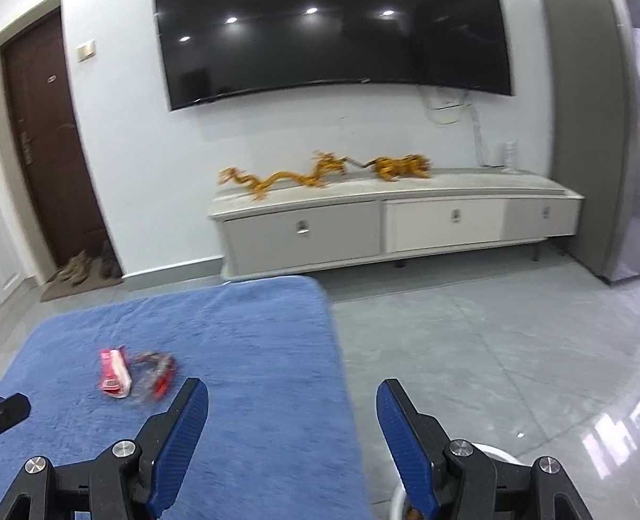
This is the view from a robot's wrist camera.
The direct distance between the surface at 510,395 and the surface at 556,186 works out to 46.5 in.
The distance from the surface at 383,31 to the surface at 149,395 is 56.4 in.
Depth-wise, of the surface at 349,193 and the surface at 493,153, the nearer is the surface at 349,193.
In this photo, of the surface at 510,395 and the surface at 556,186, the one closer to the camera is the surface at 510,395.
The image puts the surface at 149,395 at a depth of 12.1 in.
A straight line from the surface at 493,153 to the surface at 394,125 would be 22.8 in long.
